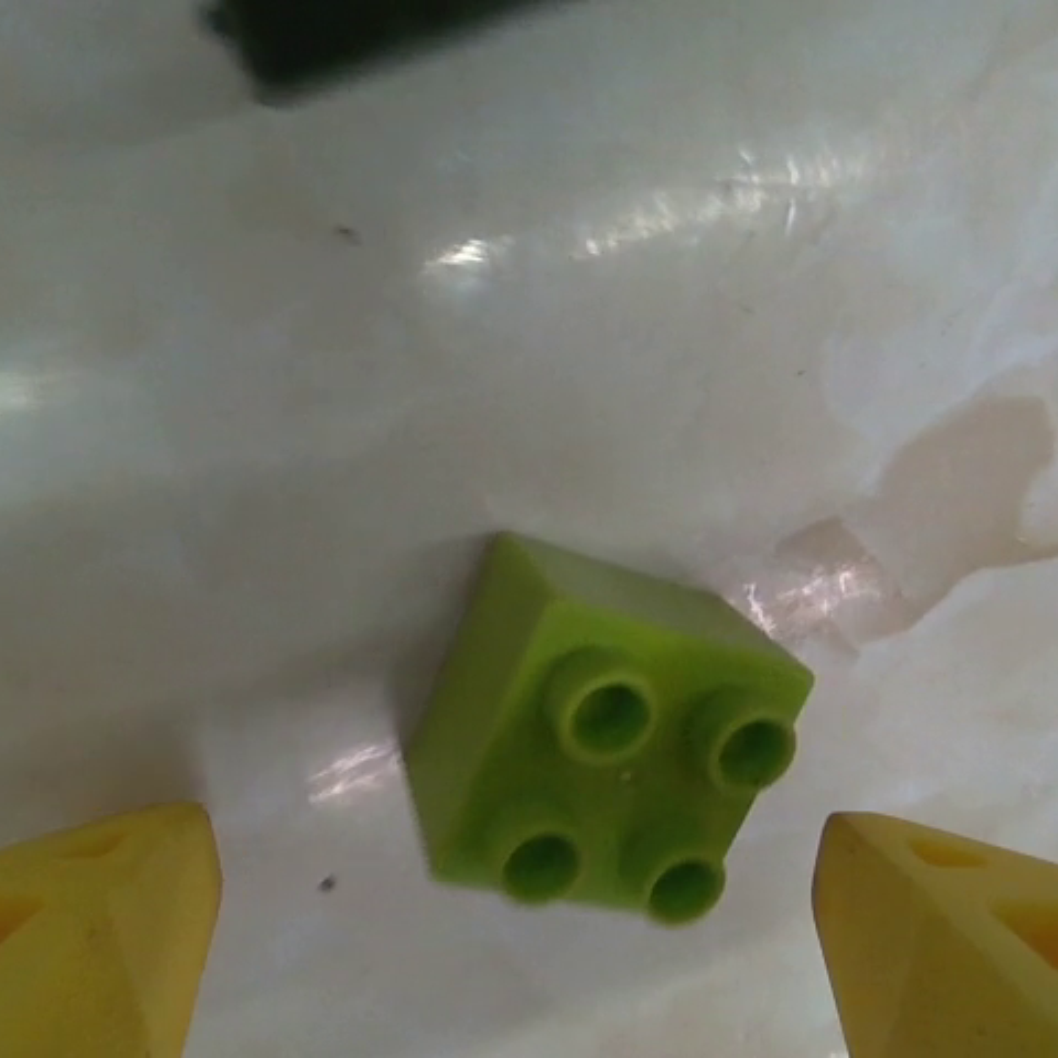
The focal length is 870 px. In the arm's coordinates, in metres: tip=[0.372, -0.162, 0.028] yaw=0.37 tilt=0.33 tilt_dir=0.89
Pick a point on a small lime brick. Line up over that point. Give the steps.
Small lime brick: at (600, 739)
Spot straight below the gripper: (517, 852)
Error right in the picture ≈ 0.005 m
Error up in the picture ≈ 0.018 m
Picture right, in the arm's axes = (cos(yaw), sin(yaw)) = (cos(0.37), sin(0.37)) = (0.932, 0.362)
Picture up, in the arm's axes = (-sin(yaw), cos(yaw)) = (-0.362, 0.932)
Move = error right × picture right + error up × picture up = 0.005 × (0.932, 0.362) + 0.018 × (-0.362, 0.932) = (-0.002, 0.019) m
Target = tip + move = (0.372, -0.162) + (-0.002, 0.019) = (0.370, -0.143) m
Distance to move = √((-0.002)² + 0.019²) = 0.019 m
Lined up before moving (within 0.02 m)? 0.019 < 0.02, so yes
